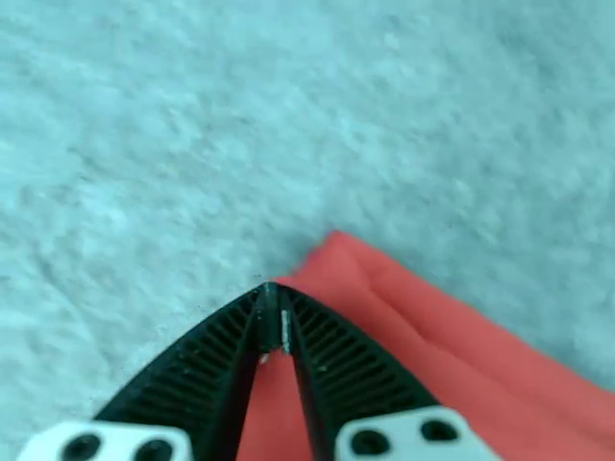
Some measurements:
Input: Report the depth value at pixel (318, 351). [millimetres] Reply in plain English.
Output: That's 97 millimeters.
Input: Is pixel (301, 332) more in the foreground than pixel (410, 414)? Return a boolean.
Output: false
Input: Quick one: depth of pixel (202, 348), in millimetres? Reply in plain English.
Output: That's 99 millimeters.
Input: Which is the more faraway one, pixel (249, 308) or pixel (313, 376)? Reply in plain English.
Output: Pixel (249, 308), by depth.
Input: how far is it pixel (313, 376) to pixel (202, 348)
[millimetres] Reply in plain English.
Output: Roughly 26 millimeters.
